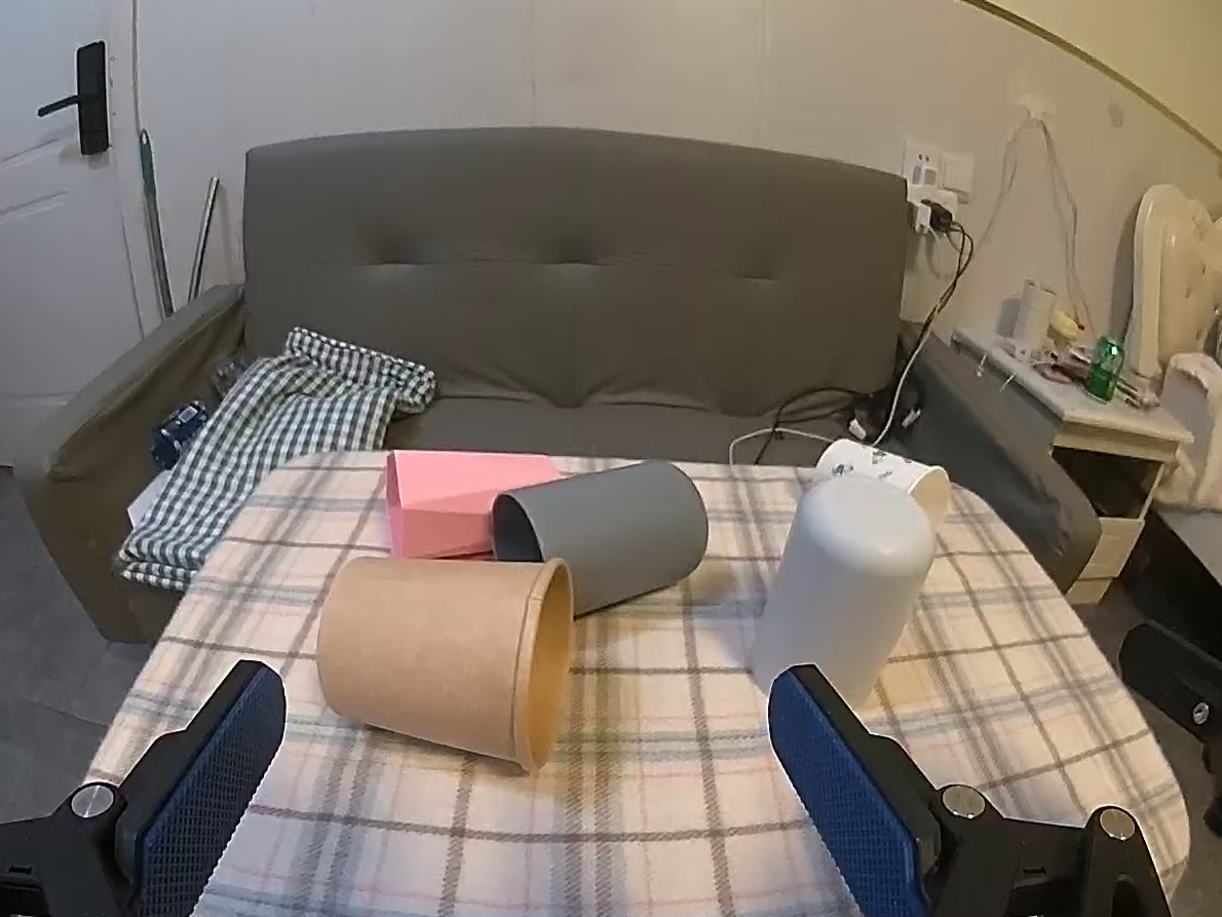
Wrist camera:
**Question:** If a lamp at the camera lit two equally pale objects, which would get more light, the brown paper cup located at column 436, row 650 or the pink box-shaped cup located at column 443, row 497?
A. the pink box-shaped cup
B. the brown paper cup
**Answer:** B.

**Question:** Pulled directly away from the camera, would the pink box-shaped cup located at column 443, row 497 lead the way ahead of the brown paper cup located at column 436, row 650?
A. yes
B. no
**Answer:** A.

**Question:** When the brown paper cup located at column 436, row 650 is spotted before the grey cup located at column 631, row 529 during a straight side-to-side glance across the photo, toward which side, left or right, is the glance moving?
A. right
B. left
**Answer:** A.

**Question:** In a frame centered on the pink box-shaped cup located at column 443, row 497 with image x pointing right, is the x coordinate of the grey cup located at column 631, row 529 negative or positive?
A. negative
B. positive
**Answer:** B.

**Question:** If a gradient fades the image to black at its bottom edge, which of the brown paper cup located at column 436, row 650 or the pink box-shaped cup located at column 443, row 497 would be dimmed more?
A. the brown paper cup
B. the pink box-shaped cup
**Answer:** A.

